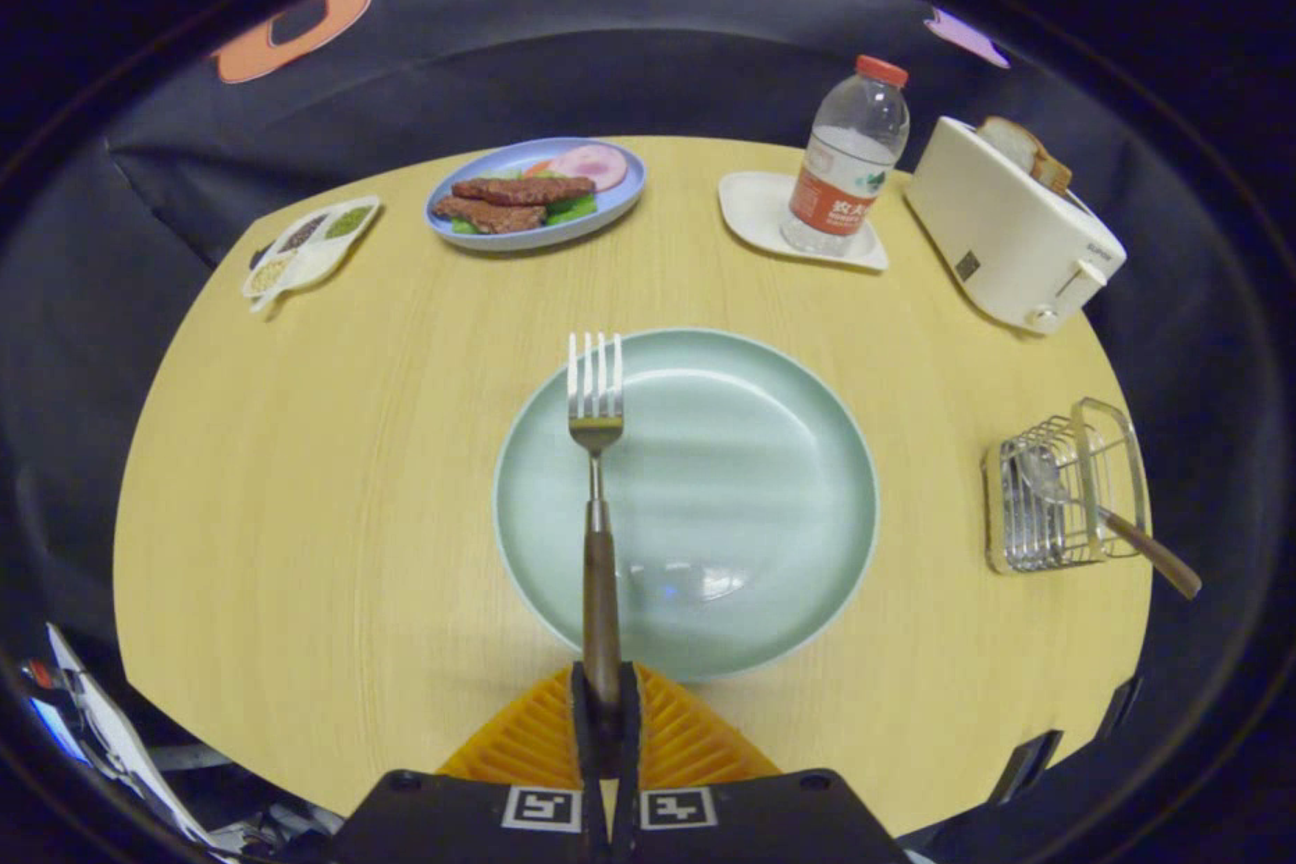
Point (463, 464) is 0.00m above the work surface.
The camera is 0.25m above the work surface.
